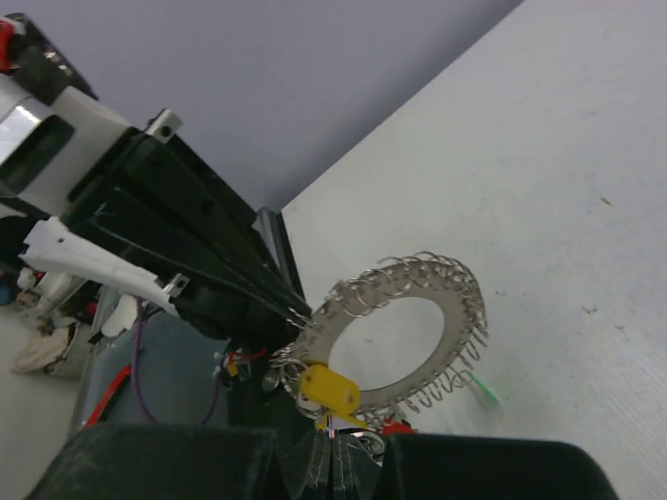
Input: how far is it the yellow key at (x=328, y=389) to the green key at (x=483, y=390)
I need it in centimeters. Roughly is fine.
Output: 16 cm
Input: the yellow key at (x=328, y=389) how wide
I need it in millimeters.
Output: 23 mm
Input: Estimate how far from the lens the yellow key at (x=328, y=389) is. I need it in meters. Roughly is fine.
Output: 0.26 m
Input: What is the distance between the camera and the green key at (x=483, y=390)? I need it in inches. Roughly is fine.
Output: 14 in
